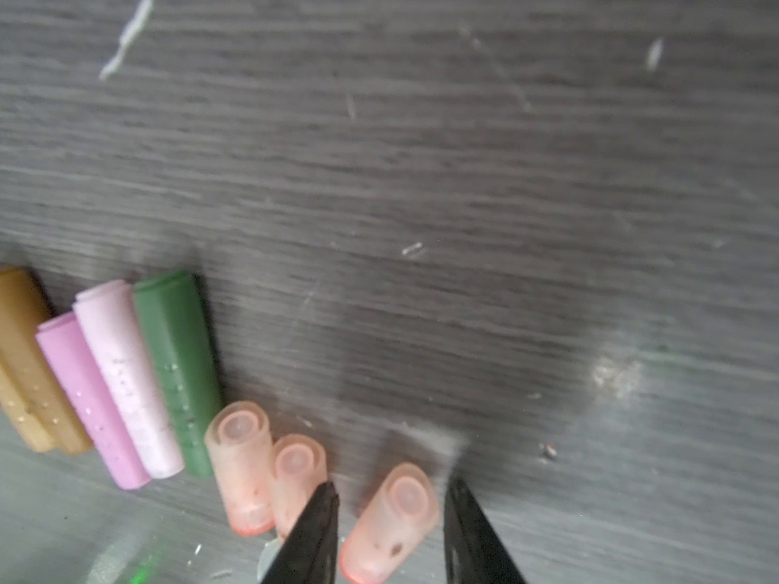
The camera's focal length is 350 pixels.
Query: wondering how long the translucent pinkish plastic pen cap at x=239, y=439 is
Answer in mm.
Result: Roughly 36 millimeters.
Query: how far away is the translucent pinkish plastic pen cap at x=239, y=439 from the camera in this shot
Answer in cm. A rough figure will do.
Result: Estimated at 9 centimeters.
